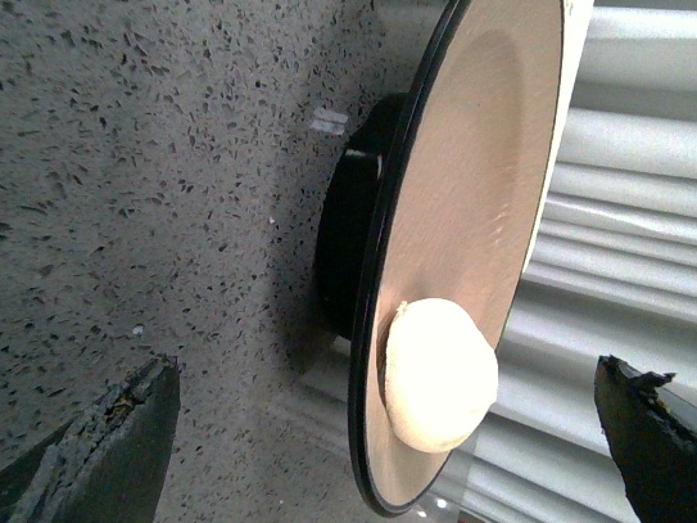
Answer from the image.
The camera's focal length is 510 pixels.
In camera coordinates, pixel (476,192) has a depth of 263 mm.
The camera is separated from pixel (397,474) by 185 mm.
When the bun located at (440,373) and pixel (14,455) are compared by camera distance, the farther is the bun located at (440,373).
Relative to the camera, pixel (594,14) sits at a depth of 569 mm.
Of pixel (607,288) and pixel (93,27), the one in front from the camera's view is pixel (93,27).
